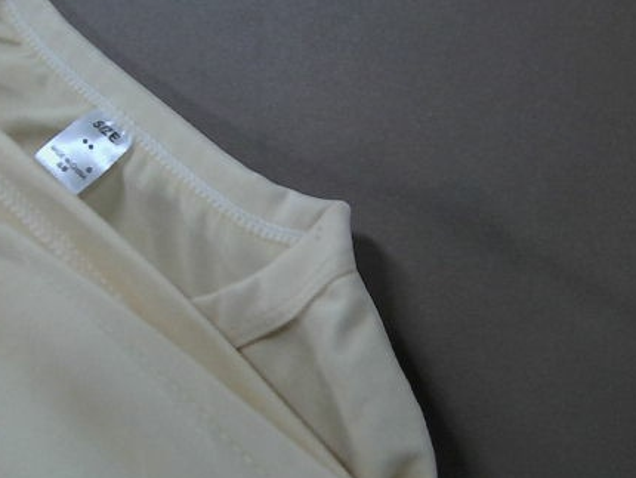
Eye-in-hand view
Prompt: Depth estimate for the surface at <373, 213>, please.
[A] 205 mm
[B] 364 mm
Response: A

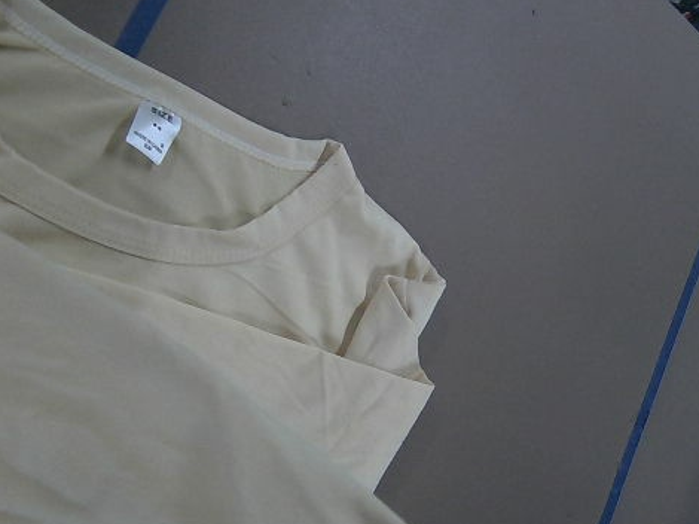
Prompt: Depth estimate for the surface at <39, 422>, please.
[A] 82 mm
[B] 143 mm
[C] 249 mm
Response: C

